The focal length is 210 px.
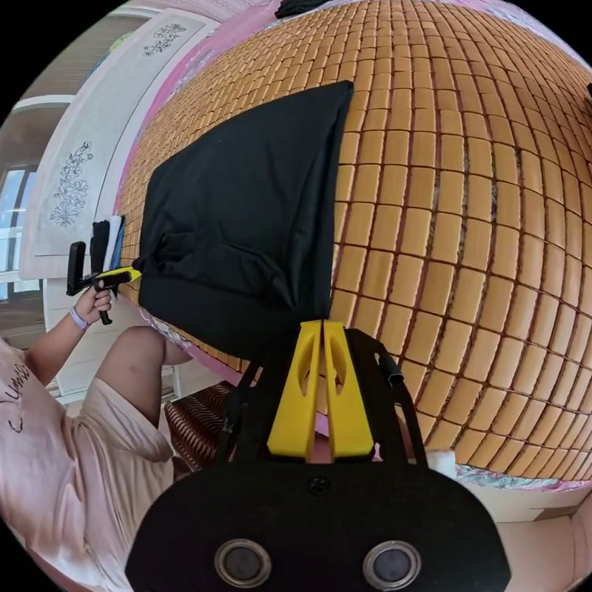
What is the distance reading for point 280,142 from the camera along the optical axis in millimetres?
199

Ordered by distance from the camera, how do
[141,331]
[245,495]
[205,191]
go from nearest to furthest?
[245,495] < [205,191] < [141,331]

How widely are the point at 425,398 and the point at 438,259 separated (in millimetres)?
109

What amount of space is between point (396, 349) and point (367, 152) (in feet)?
0.579

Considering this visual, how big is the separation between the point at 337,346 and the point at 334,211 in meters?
0.132

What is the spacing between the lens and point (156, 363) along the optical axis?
483 millimetres

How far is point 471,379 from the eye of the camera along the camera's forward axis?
0.110 m

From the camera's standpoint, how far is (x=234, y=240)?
23.2 cm

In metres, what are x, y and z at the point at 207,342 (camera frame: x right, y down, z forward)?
(-0.123, 0.061, 0.270)

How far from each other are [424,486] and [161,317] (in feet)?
1.444

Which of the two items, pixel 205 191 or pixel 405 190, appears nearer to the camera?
pixel 405 190

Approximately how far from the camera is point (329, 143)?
171 mm

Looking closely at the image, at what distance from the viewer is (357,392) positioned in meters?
0.069

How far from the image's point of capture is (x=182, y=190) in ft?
1.021

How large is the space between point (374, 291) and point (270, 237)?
4.41 inches

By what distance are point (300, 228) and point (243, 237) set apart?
7.7cm

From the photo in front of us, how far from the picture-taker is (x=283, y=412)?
0.213 feet

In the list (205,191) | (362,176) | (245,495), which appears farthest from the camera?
(205,191)

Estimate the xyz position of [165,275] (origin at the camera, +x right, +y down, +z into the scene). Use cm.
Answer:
(-23.6, -4.2, 33.8)

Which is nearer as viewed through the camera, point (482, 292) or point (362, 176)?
point (482, 292)

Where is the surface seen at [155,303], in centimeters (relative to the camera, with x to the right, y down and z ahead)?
(-28.8, 0.8, 37.3)

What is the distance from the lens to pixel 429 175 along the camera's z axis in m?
0.131

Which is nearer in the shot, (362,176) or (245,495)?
(245,495)
